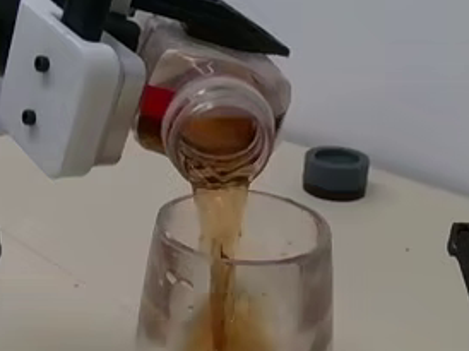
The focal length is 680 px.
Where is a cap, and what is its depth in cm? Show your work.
Location: (334, 170)
Opposite edges: (303, 169), (366, 177)
Apparent span = sqrt((366 - 303)^2 + (177 - 169)^2) = 64 px
Physical span ≈ 6.1 cm
Distance from the camera = focal length * physical span / apparent span = 680 * 6.1 / 64 = 64.8 cm
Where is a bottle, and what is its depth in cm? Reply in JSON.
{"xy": [213, 105], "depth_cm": 23.1}
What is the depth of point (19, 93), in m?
0.237
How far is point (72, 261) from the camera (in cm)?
55.6
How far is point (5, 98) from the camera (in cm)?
24.4
